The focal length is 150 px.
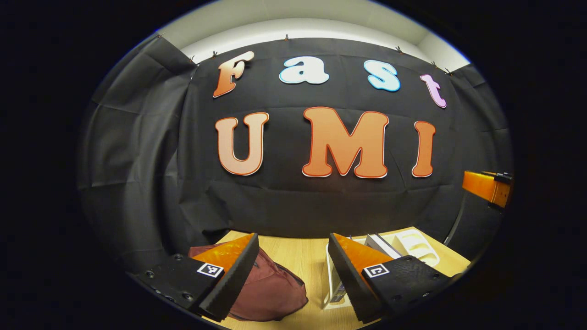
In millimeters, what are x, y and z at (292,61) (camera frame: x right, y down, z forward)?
(0, -588, 540)

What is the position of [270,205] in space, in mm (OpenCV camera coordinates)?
(-104, 203, 664)

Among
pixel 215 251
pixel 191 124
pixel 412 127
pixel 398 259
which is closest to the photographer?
pixel 398 259

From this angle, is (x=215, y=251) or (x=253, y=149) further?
(x=253, y=149)

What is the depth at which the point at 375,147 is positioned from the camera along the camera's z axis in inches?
20.37

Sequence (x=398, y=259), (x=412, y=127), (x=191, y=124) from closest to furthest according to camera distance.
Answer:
(x=398, y=259) < (x=412, y=127) < (x=191, y=124)

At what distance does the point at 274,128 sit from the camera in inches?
23.73

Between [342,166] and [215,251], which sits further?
[342,166]

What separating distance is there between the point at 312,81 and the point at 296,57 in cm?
20.0

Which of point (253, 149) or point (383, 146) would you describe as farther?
point (253, 149)

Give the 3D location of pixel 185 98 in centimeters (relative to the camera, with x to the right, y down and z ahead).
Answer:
(-65.0, -46.9, 61.3)

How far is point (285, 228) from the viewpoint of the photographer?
68.5cm

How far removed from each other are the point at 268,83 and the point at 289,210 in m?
0.69

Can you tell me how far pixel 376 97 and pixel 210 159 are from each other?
83.4 cm

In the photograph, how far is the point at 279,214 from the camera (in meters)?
0.67

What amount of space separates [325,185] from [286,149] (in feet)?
0.78

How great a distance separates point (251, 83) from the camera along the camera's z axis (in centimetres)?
59.7

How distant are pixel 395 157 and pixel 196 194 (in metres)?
0.96

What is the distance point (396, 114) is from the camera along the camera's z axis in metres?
0.47

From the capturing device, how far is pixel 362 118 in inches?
20.01

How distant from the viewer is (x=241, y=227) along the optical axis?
718 mm

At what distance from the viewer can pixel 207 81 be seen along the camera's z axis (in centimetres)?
63.6

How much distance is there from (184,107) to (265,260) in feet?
3.11
